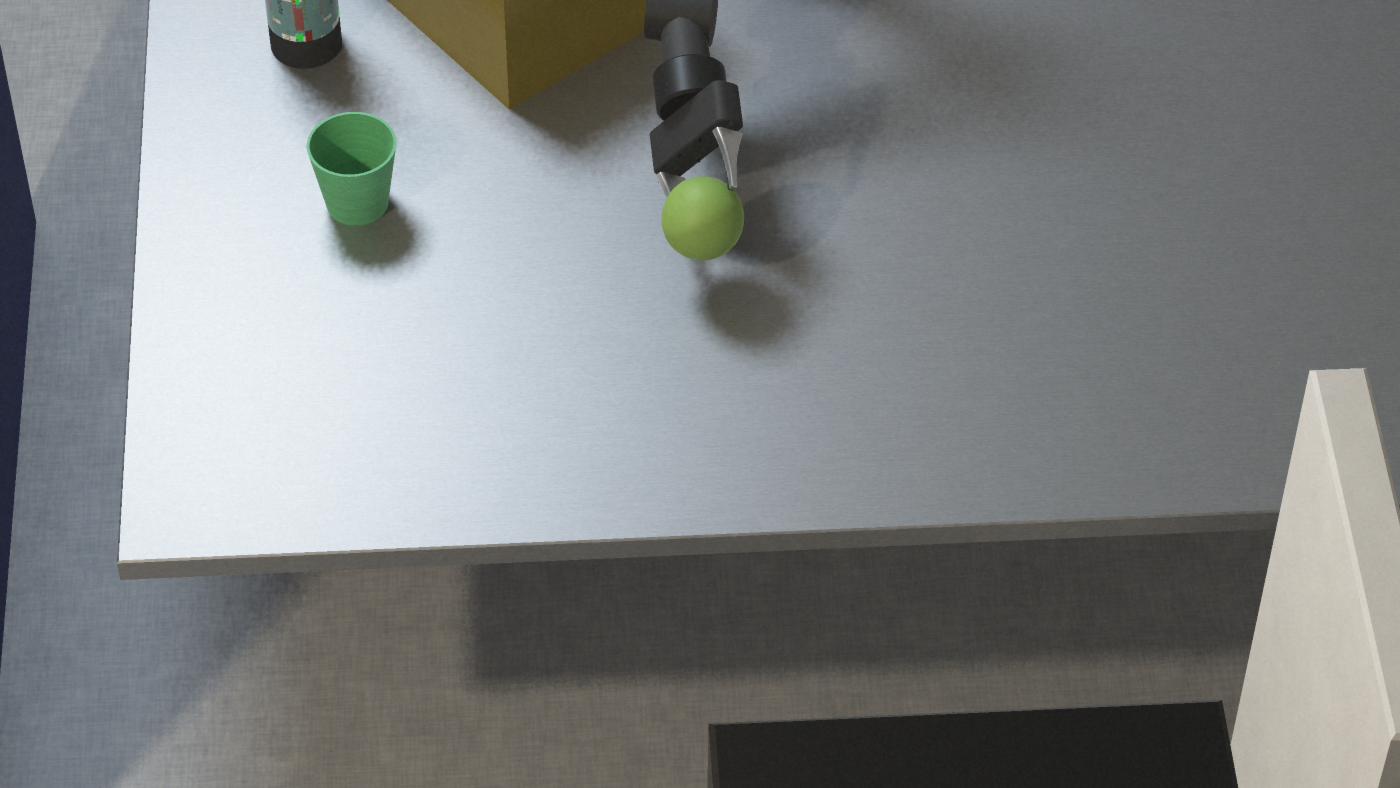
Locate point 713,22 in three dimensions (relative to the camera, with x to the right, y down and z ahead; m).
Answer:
(0.014, -0.379, 3.657)

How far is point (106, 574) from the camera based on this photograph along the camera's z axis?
4.139 m

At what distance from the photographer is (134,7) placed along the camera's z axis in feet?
15.536

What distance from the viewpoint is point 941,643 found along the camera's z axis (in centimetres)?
408.3

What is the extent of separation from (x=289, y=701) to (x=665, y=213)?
2.738 ft

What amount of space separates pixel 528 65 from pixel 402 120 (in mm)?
144

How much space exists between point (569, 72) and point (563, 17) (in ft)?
0.276

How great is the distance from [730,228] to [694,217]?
0.038 m

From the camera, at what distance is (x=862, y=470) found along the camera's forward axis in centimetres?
344.9

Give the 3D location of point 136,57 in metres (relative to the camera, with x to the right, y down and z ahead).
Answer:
(-0.734, -0.438, 4.676)

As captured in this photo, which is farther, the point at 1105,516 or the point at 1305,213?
the point at 1305,213

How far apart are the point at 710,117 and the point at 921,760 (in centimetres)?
139.4

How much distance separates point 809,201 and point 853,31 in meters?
0.253

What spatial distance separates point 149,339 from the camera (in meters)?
3.551

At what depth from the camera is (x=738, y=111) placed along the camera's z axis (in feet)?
11.655

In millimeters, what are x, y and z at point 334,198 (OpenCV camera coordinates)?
(-368, -197, 3615)

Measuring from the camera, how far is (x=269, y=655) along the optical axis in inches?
160.11

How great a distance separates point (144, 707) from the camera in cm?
402.0

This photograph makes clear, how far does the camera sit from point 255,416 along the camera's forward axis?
348.8 centimetres
